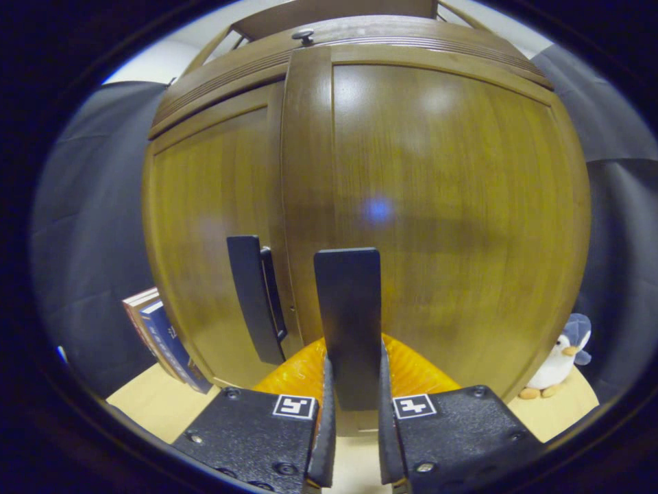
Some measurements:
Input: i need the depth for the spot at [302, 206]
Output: I'd estimate 5.7 in.
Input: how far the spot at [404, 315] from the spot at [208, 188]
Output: Looks like 8.0 in.
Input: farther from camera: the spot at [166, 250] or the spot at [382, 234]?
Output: The spot at [166, 250] is further away.
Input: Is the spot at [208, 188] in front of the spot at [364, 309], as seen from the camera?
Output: No.
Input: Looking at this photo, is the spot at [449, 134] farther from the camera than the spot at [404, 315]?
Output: No.
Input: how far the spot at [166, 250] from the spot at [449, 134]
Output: roughly 11.6 in
